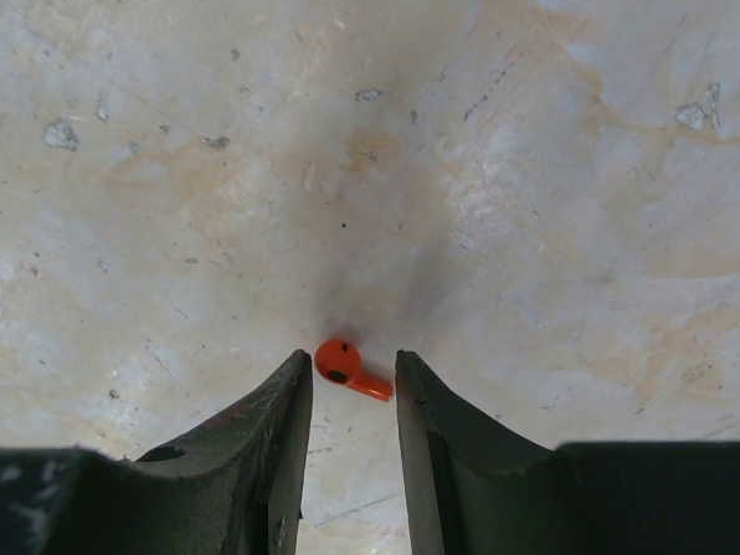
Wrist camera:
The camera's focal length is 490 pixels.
The distance from the fingertips to the small orange earbud is 0.7cm.
